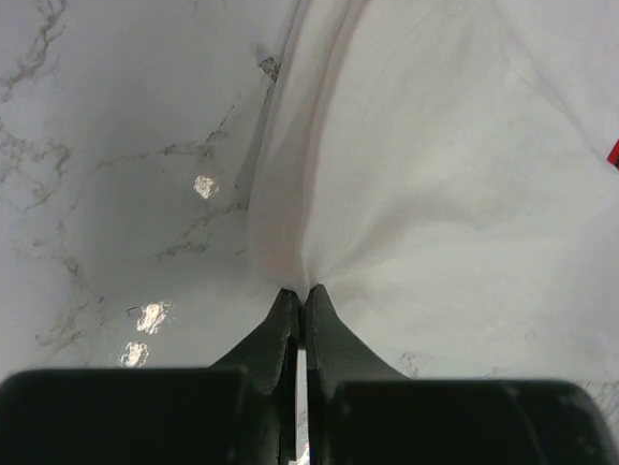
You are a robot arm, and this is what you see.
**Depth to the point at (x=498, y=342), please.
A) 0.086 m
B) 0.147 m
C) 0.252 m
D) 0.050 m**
C) 0.252 m

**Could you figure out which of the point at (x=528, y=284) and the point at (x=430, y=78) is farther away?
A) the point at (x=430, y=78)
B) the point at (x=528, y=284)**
B) the point at (x=528, y=284)

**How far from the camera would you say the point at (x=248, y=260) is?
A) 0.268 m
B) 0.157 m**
B) 0.157 m

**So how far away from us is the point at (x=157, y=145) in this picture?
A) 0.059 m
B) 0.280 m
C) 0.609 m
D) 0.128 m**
D) 0.128 m

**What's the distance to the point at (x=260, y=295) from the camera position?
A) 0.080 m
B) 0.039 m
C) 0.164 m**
C) 0.164 m

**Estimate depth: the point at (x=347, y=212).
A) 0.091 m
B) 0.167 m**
B) 0.167 m

